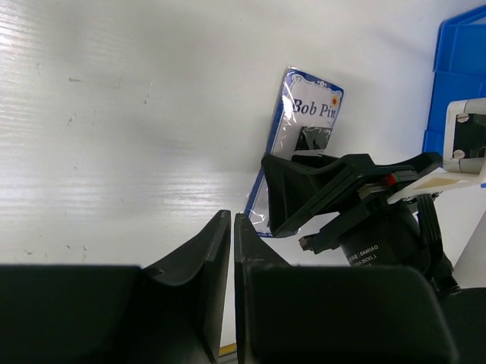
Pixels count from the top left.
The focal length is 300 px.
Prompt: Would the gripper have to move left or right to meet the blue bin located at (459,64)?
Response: Right.

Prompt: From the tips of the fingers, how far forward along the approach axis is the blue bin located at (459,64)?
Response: 9.3 in.

